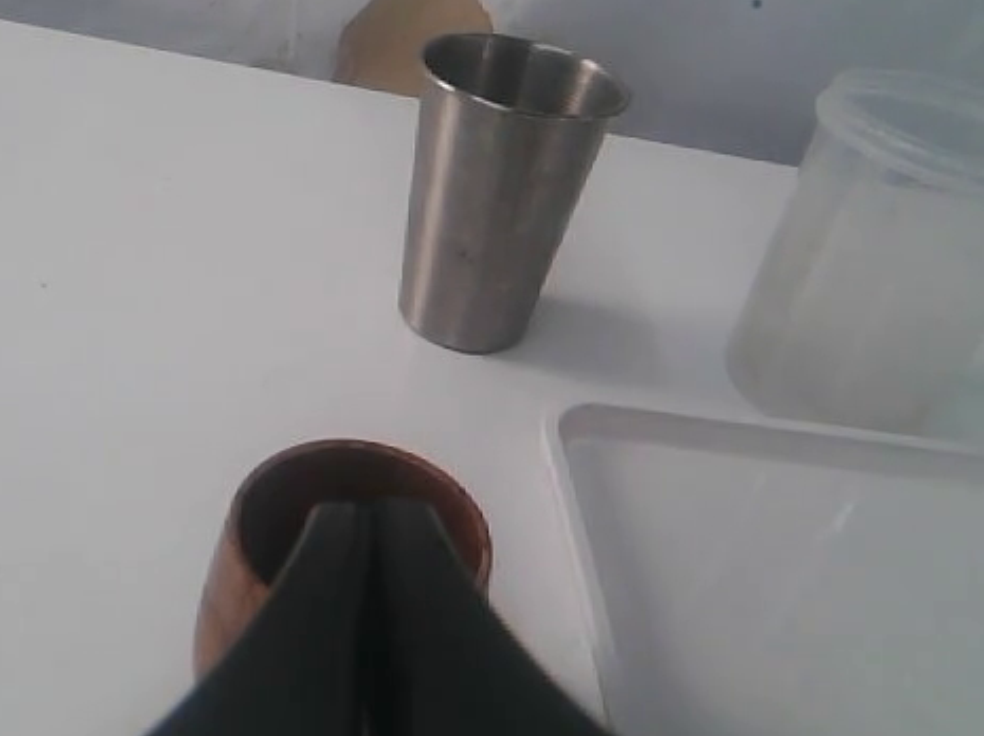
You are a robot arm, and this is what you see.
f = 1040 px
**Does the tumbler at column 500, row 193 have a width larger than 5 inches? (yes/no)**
no

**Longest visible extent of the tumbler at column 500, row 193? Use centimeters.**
14 centimeters

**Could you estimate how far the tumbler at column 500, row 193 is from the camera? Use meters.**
0.42 meters

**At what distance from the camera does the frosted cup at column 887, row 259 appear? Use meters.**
0.42 meters

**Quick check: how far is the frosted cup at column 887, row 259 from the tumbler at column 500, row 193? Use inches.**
6 inches

